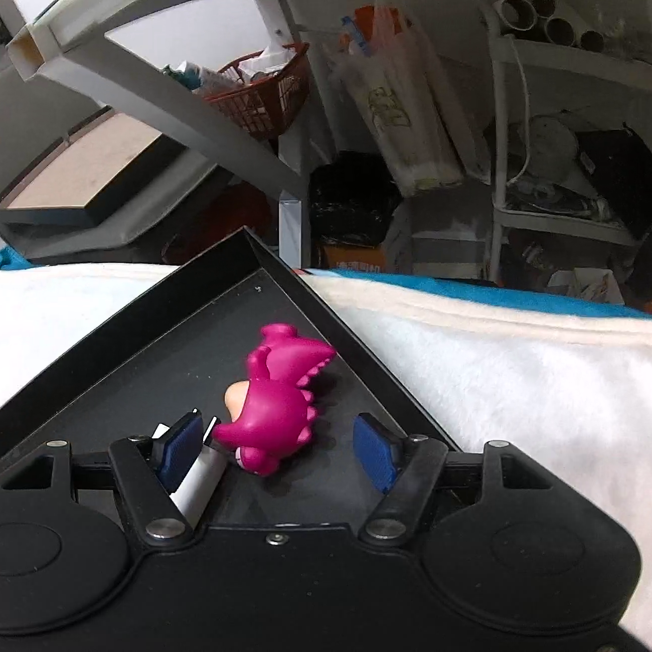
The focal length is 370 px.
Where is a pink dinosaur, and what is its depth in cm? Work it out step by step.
Location: (270, 426)
Endpoints: (226, 446), (293, 384)
Size in pixels = sqrt((293 - 226)**2 + (446 - 384)**2) = 91 px
Physical size ~ 3.6 cm
Distance from the camera = focal length * physical size / size in pixels = 370 * 3.6 / 91 = 14.6 cm
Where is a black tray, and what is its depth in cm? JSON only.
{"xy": [170, 354], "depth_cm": 20.8}
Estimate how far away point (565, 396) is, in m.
0.120
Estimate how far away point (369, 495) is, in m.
0.134
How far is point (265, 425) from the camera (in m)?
0.136
